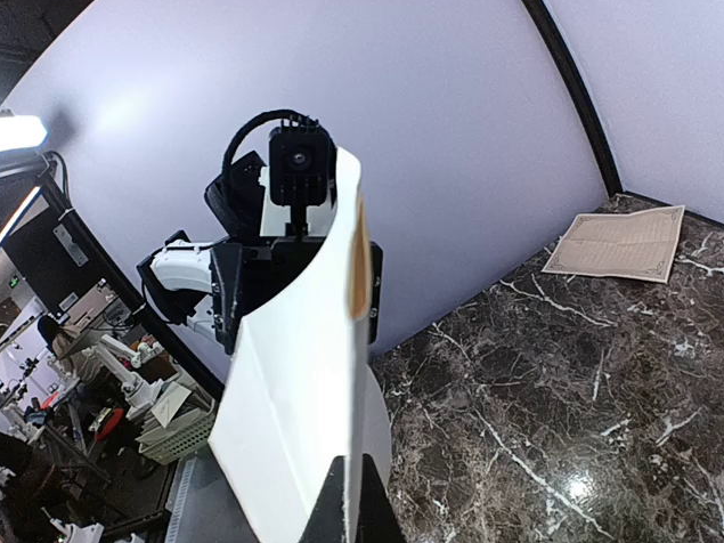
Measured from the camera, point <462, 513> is 15.9 inches away.
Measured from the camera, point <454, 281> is 31.3 inches away.
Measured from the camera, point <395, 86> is 25.6 inches away.
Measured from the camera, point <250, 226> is 12.6 inches away.
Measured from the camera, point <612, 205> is 27.7 inches away.
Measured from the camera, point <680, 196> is 22.5 inches away.
